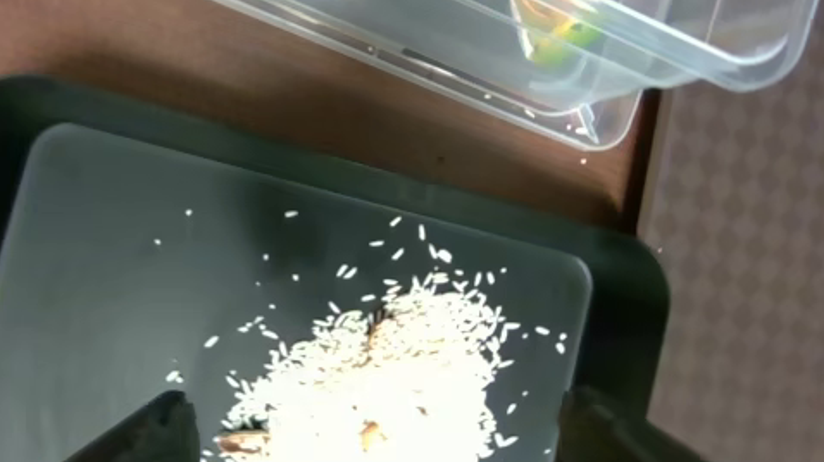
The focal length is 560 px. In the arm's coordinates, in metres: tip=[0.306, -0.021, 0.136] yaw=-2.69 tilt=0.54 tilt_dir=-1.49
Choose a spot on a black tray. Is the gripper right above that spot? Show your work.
Black tray: pixel (76, 281)
Spot straight below the gripper: (296, 314)
Offset right in the image ≈ -0.086 m
Offset up in the image ≈ 0.014 m
Image right, in the arm's axes = (cos(yaw), sin(yaw)) = (cos(-2.69), sin(-2.69)) = (-0.900, -0.436)
Image up, in the arm's axes = (-sin(yaw), cos(yaw)) = (0.436, -0.900)
Move = offset right × image right + offset up × image up = -0.086 × (-0.900, -0.436) + 0.014 × (0.436, -0.900) = (0.084, 0.025) m
New position = tip + move = (0.306, -0.021) + (0.084, 0.025) = (0.390, 0.004) m
Length of the move = √(0.084² + 0.025²) = 0.088 m
Lined up (within 0.02 m)? 0.088 ≥ 0.02, so no
